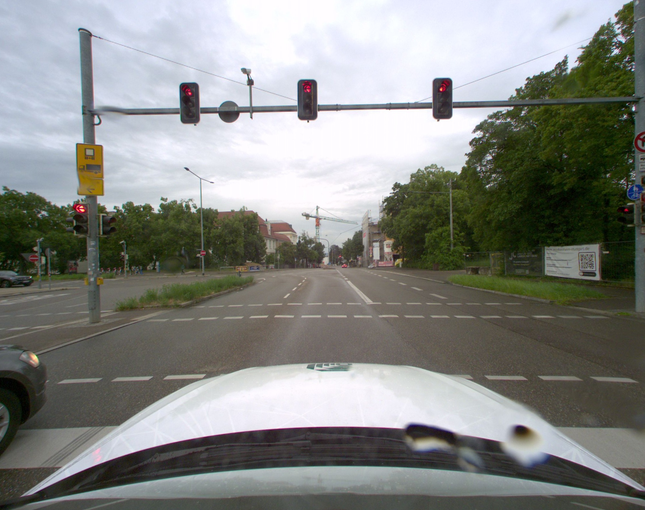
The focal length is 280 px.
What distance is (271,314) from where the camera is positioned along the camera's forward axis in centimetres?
796

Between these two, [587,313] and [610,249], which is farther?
[610,249]

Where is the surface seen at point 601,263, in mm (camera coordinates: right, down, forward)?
(13279, 416, 13086)

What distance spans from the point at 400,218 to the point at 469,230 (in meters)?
9.80

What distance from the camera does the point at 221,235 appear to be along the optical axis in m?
49.9

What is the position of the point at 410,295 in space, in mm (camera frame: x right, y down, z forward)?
(3791, 1706, 11851)

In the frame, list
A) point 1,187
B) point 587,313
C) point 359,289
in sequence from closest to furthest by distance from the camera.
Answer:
point 587,313
point 359,289
point 1,187

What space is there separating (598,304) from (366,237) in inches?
2804

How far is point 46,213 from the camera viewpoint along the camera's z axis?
1905 inches

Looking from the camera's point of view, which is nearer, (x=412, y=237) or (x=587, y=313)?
(x=587, y=313)

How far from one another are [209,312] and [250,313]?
160 cm

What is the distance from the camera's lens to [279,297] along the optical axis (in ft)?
38.8

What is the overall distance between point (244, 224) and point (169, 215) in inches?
565

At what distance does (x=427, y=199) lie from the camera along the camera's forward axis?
128 ft

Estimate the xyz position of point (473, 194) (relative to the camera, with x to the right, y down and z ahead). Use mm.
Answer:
(11112, -4340, 20295)

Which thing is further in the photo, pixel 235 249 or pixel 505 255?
pixel 235 249

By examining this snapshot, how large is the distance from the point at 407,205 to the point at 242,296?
3473cm

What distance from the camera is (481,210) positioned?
19552mm

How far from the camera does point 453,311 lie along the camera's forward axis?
8.15m

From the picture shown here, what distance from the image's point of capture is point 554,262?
52.5ft

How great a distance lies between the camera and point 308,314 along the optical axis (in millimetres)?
7827

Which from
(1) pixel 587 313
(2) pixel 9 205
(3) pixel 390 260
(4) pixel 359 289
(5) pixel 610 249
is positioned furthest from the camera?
(3) pixel 390 260

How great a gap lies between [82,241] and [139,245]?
9.00m
